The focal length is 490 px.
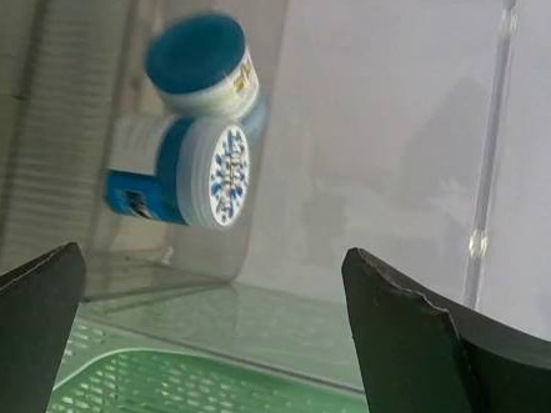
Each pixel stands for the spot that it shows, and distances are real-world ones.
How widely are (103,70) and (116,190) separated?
0.218ft

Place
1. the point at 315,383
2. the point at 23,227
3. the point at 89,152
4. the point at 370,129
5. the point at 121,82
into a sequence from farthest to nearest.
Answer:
the point at 370,129, the point at 315,383, the point at 121,82, the point at 89,152, the point at 23,227

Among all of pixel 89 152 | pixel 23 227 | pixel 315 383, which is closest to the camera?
pixel 23 227

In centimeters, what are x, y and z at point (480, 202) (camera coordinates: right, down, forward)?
(19.5, -0.4, 48.5)

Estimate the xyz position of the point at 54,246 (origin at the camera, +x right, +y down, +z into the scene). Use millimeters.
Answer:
(-111, 20, 237)

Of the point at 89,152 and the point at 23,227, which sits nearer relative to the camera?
the point at 23,227

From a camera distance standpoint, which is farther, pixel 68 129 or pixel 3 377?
pixel 68 129

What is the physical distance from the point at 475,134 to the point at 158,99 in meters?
0.309

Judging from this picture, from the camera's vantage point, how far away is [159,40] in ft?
0.975

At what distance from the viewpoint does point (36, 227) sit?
0.224 m

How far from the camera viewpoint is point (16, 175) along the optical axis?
0.719 ft

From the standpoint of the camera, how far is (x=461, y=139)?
1.548 feet

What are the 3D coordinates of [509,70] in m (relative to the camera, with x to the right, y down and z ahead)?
(0.203, -0.119, 0.444)

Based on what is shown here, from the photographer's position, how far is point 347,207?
0.523m

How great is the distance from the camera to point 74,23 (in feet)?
0.760

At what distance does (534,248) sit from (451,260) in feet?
0.240

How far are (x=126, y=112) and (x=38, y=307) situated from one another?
0.187 m

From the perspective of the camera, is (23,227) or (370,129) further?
(370,129)

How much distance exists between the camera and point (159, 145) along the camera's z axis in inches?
10.32

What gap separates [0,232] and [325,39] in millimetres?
364

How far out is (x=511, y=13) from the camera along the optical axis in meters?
0.429

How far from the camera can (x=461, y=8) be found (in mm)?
439

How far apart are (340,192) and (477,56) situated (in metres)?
0.178
